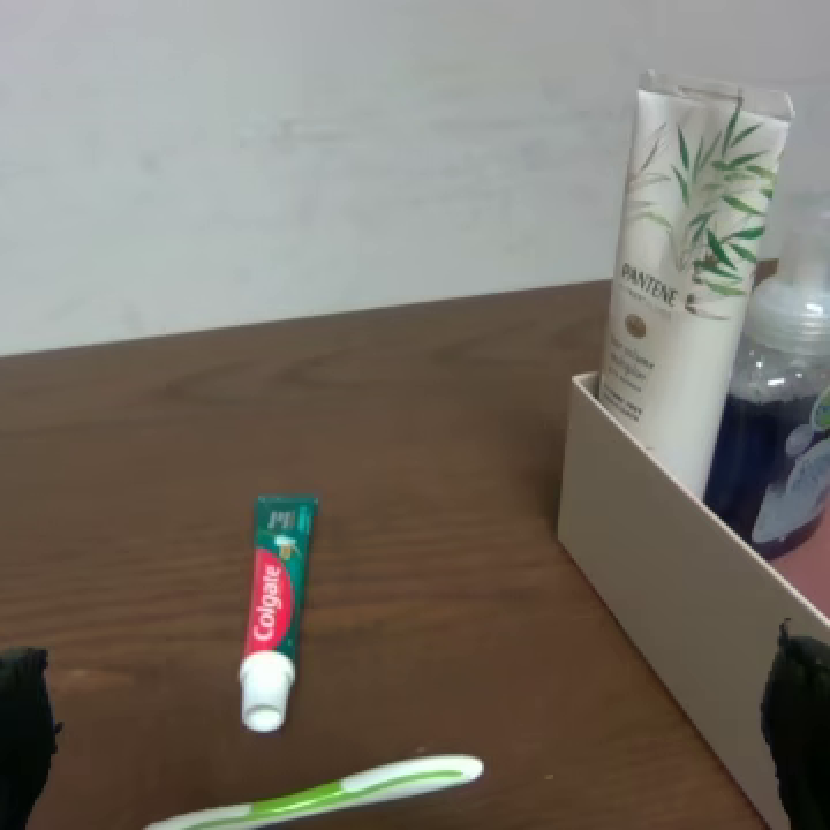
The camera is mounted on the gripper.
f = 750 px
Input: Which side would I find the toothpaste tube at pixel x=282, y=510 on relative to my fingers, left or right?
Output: Left
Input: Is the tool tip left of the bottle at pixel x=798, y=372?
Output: Yes
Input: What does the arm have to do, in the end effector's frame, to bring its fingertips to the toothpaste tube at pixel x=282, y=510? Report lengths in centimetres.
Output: Left 5.7 centimetres, then down 14.0 centimetres, then forward 25.4 centimetres
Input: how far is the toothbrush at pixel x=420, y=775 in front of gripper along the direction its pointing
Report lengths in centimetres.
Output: Approximately 10.7 centimetres
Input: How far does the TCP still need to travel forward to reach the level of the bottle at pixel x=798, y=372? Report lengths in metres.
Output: Approximately 0.207 metres
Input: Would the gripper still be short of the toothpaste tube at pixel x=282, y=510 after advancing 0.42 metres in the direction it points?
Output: No
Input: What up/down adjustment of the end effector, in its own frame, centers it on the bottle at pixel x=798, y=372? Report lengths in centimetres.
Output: Down 4.4 centimetres
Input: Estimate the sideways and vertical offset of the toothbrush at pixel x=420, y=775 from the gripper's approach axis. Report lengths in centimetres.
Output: Right 1.0 centimetres, then down 15.4 centimetres
